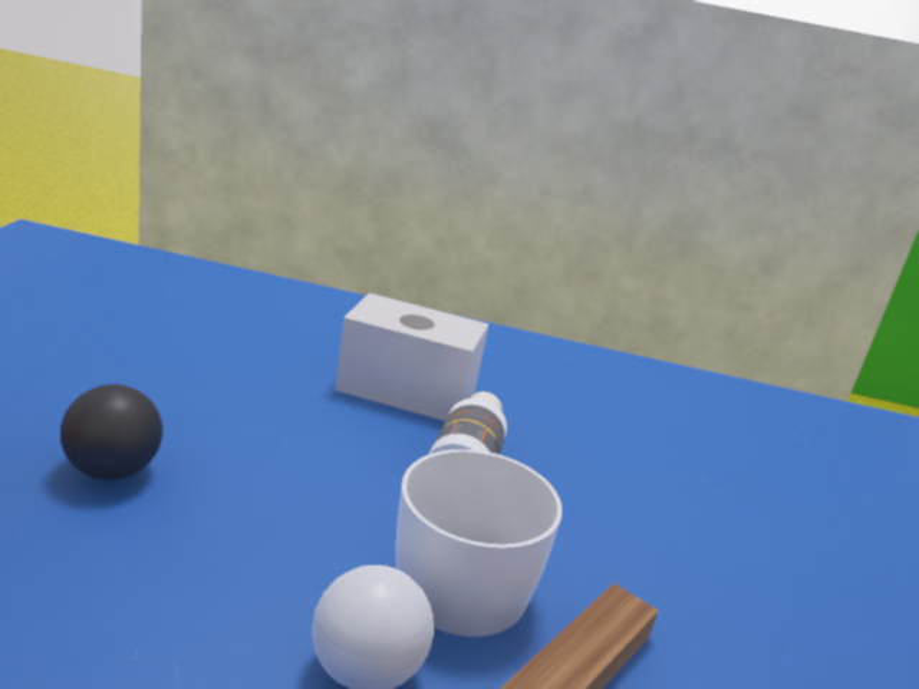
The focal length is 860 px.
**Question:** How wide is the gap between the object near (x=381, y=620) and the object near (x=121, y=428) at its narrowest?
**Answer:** 184 mm.

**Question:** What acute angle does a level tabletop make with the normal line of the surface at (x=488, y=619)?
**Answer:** 9 deg.

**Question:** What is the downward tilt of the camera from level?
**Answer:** 25 deg.

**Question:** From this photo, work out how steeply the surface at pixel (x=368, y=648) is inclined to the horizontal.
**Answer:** 64 deg.

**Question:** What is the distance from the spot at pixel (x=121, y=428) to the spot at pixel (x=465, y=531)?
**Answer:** 243 mm.

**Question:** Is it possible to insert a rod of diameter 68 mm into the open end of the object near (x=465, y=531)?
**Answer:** Yes.

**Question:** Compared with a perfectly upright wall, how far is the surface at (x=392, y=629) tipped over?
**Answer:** 41 deg.

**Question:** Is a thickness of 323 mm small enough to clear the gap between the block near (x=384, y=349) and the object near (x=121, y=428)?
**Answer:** No.

